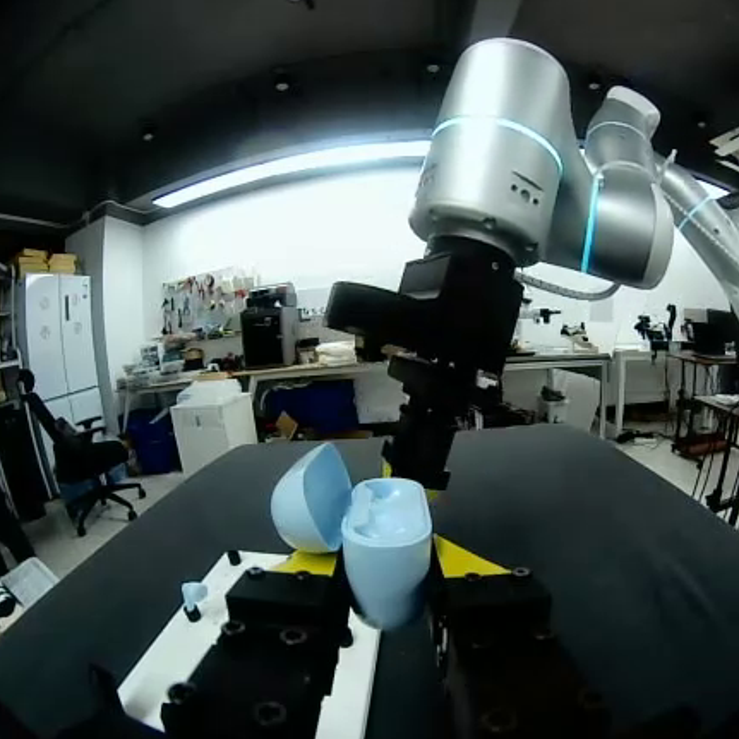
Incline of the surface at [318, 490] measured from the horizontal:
67°
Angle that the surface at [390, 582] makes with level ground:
87°
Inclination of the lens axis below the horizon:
6°
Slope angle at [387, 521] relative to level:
5°
